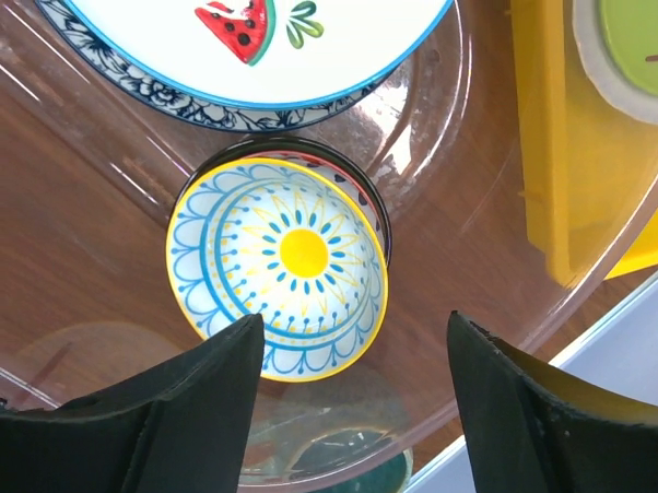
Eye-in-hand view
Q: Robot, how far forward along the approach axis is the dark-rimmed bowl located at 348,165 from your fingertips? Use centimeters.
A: 11.4 centimeters
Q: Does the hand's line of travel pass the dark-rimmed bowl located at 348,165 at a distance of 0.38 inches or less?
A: no
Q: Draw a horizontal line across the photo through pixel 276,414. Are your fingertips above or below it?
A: above
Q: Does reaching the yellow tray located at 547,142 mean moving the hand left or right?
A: right
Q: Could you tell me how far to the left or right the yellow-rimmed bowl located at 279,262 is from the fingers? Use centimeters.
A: 4.7 centimeters left
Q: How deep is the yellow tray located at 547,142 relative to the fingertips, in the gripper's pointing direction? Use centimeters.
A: 14.7 centimeters
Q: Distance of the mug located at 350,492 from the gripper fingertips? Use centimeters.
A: 24.7 centimeters
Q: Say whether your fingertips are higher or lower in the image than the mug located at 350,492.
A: higher
